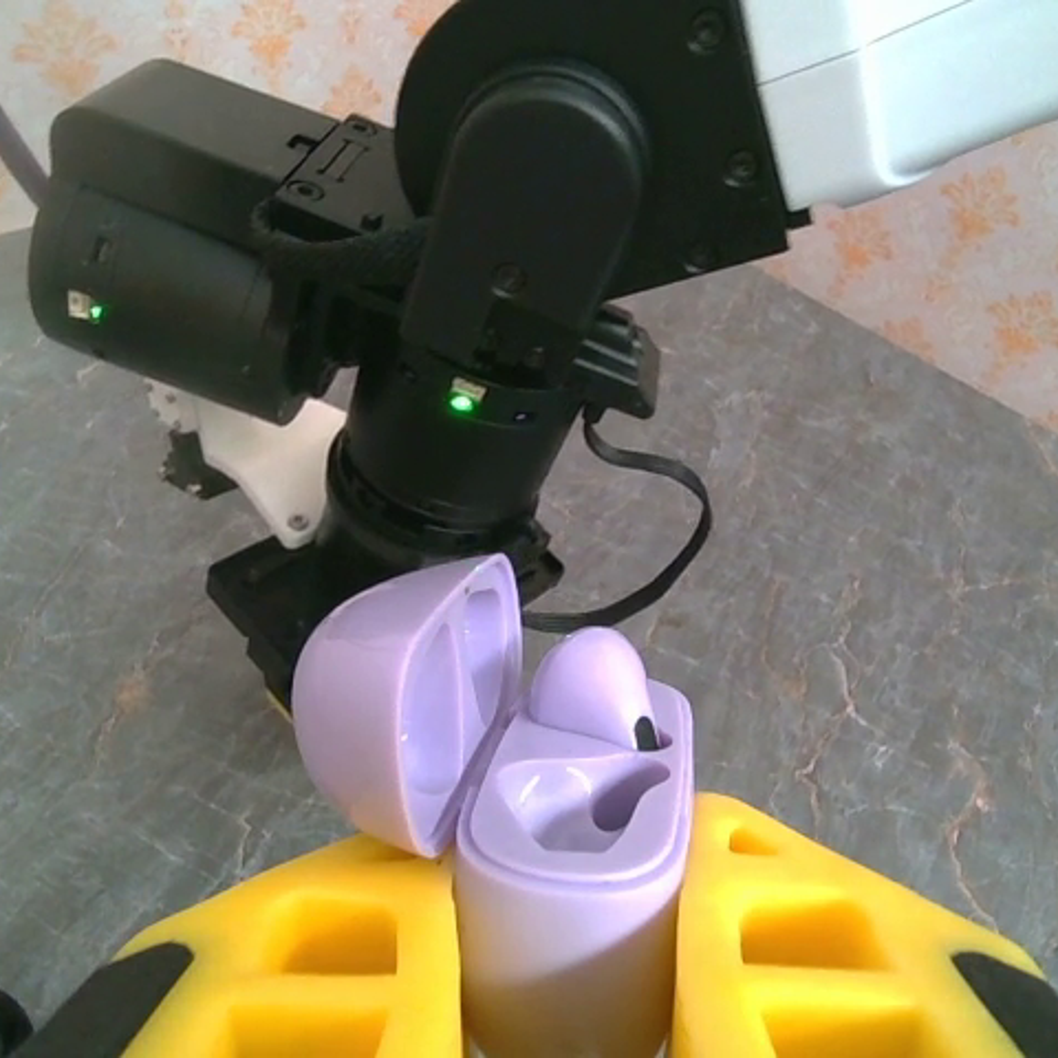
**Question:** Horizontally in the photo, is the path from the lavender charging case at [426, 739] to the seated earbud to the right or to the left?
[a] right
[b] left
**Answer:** [a]

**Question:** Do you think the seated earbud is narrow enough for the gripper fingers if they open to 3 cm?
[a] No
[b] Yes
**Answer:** [b]

